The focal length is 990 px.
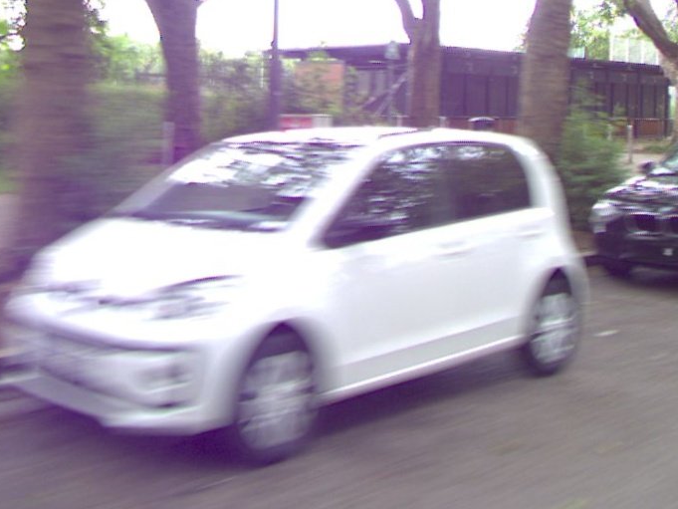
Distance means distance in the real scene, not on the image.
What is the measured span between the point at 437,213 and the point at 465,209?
16 cm

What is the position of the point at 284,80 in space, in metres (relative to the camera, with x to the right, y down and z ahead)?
(-1.16, -3.55, 20.82)

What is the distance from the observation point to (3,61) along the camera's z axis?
3368 cm

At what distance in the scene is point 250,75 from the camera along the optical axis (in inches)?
789

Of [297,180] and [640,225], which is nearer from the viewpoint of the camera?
[297,180]

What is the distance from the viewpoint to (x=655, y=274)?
10.4m

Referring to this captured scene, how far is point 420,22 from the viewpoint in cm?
2275

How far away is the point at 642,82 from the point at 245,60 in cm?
3094

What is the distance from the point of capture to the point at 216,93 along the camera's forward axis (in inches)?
762

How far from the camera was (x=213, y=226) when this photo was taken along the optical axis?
4.81 metres

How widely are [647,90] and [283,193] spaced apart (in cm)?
4682

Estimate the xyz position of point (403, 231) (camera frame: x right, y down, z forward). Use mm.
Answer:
(319, -122, 5214)

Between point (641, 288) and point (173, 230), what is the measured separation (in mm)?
5916

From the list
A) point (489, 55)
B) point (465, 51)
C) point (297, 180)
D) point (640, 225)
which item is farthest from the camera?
point (489, 55)

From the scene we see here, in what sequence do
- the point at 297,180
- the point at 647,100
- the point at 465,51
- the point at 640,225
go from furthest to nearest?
the point at 647,100 → the point at 465,51 → the point at 640,225 → the point at 297,180

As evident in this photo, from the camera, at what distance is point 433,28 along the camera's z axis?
22033 mm

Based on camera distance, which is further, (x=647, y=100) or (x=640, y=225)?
(x=647, y=100)

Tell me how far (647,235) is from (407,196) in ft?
14.4

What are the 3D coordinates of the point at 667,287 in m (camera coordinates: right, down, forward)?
(2.93, 0.24, 9.66)

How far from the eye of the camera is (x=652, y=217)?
9805 mm

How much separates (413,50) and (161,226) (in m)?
18.5

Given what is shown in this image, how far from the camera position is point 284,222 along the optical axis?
4.70m
